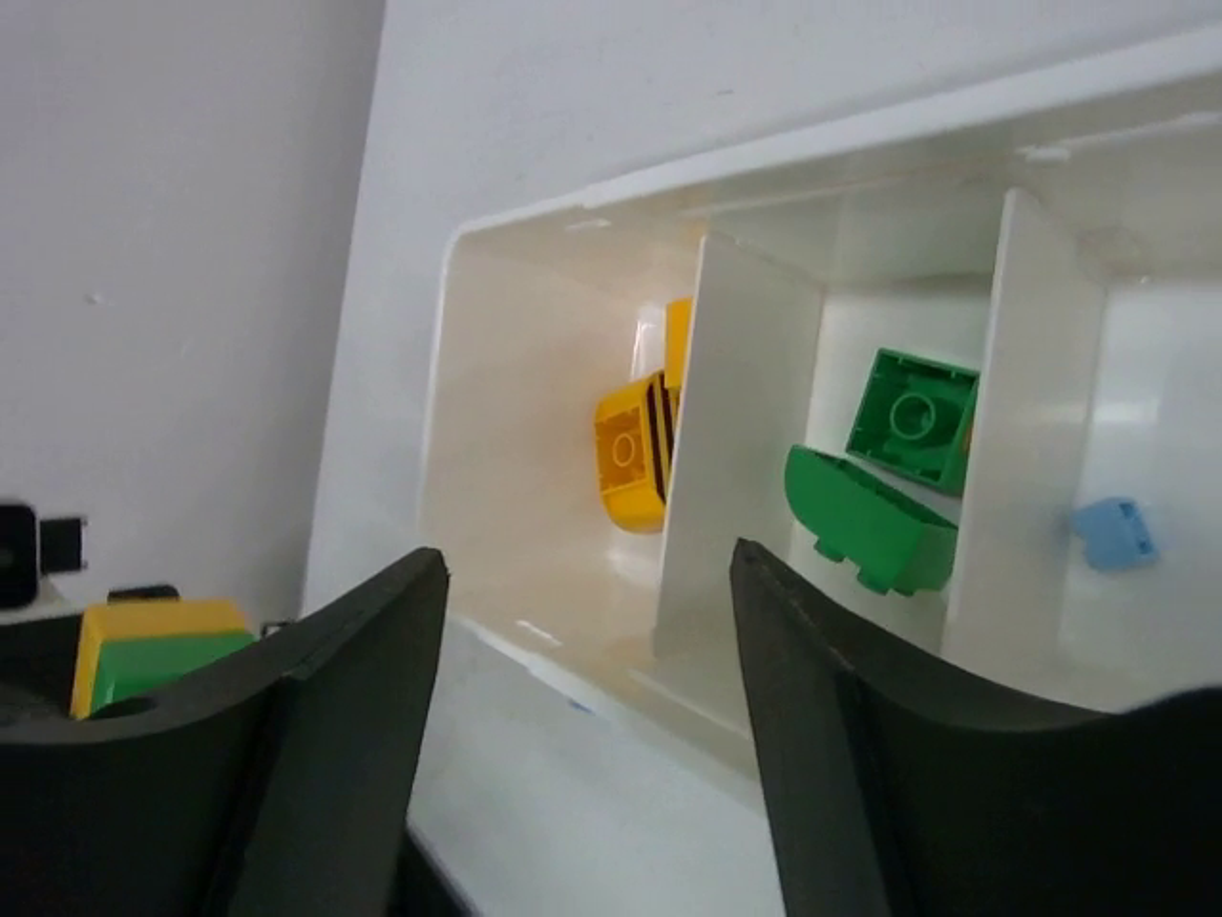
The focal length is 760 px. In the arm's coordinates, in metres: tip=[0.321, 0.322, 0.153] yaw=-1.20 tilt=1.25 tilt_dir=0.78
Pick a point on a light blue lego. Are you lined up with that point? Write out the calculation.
Light blue lego: at (1114, 530)
Where the gripper would land if it went straight down: (848, 570)
Gap right in the picture ≈ 0.059 m
Gap up in the picture ≈ 0.006 m
Picture right, in the arm's axes = (cos(yaw), sin(yaw)) = (cos(-1.20), sin(-1.20)) = (0.362, -0.932)
Picture up, in the arm's axes = (-sin(yaw), cos(yaw)) = (0.932, 0.362)
Move = gap right × picture right + gap up × picture up = 0.059 × (0.362, -0.932) + 0.006 × (0.932, 0.362) = (0.027, -0.053) m
Goal = tip + move = (0.321, 0.322) + (0.027, -0.053) = (0.348, 0.269) m
Distance to move = √(0.027² + (-0.053)²) = 0.059 m
Lined up (within 0.02 m)? 0.059 ≥ 0.02, so no
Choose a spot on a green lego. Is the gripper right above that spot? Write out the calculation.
Green lego: at (898, 543)
Where the gripper would land if it went straight down: (848, 570)
Gap right in the picture ≈ 0.015 m
Gap up in the picture ≈ 0.006 m
Picture right, in the arm's axes = (cos(yaw), sin(yaw)) = (cos(-1.20), sin(-1.20)) = (0.362, -0.932)
Picture up, in the arm's axes = (-sin(yaw), cos(yaw)) = (0.932, 0.362)
Move = gap right × picture right + gap up × picture up = 0.015 × (0.362, -0.932) + 0.006 × (0.932, 0.362) = (0.011, -0.012) m
Goal = tip + move = (0.321, 0.322) + (0.011, -0.012) = (0.332, 0.310) m
Distance to move = √(0.011² + (-0.012)²) = 0.016 m
Lined up (within 0.02 m)? 0.016 < 0.02, so yes
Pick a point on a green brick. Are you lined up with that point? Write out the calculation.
Green brick: at (134, 667)
Where the gripper would land if it went straight down: (848, 570)
Gap right in the picture ≈ -0.064 m
Gap up in the picture ≈ -0.020 m
Picture right, in the arm's axes = (cos(yaw), sin(yaw)) = (cos(-1.20), sin(-1.20)) = (0.362, -0.932)
Picture up, in the arm's axes = (-sin(yaw), cos(yaw)) = (0.932, 0.362)
Move = gap right × picture right + gap up × picture up = -0.064 × (0.362, -0.932) + (-0.020) × (0.932, 0.362) = (-0.042, 0.052) m
Goal = tip + move = (0.321, 0.322) + (-0.042, 0.052) = (0.279, 0.374) m
Distance to move = √((-0.042)² + 0.052²) = 0.067 m
Lined up (within 0.02 m)? 0.067 ≥ 0.02, so no
